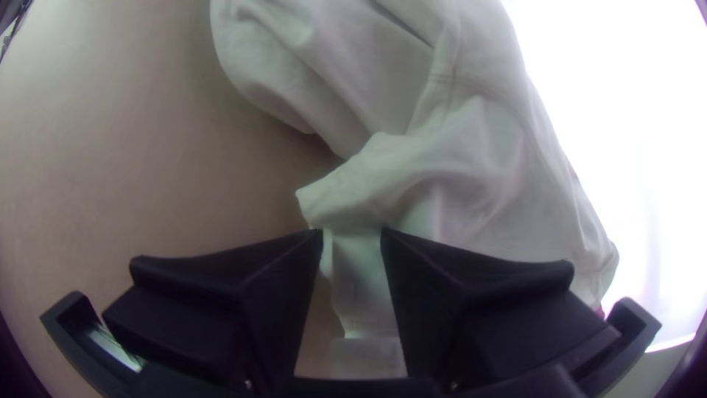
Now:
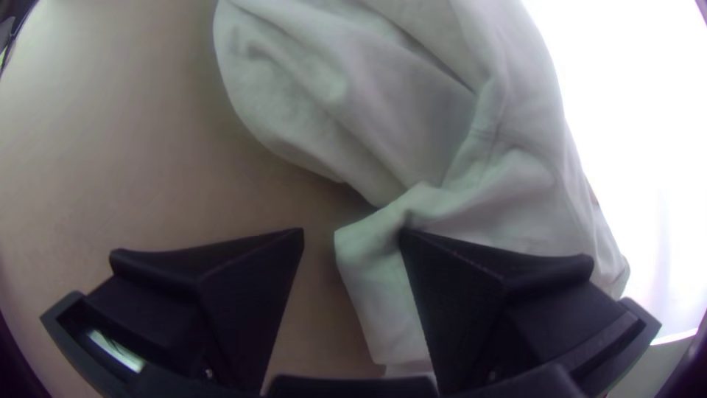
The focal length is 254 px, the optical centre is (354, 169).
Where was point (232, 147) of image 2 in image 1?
[214, 100]
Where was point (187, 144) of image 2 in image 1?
[175, 96]
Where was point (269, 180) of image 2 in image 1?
[244, 130]
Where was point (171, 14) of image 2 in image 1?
out of view
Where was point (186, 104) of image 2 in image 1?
[179, 64]
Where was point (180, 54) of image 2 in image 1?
[179, 24]
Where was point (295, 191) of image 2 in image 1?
[267, 142]
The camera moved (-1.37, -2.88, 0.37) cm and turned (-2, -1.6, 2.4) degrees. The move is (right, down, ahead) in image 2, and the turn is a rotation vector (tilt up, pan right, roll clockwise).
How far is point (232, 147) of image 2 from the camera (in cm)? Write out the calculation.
Match in image 1: (214, 100)
Lens distortion: too large to triangulate
Estimated depth: about 12.3 cm
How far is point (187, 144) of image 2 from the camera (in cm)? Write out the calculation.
Match in image 1: (175, 96)
Lens distortion: too large to triangulate
Estimated depth: about 11.4 cm
